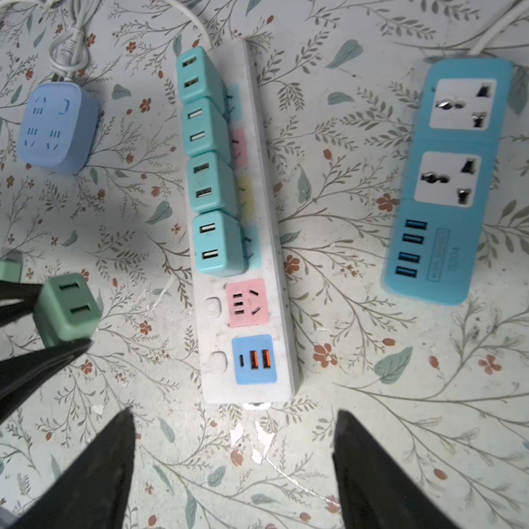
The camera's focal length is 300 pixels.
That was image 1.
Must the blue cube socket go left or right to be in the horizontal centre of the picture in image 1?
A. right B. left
A
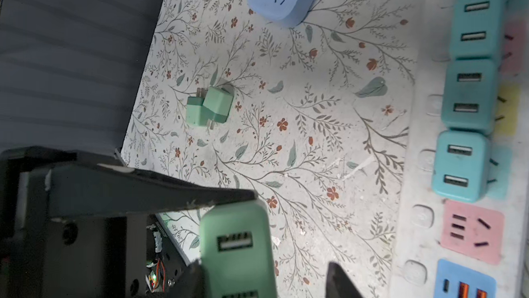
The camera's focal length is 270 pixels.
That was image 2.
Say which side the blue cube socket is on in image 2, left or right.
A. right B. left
A
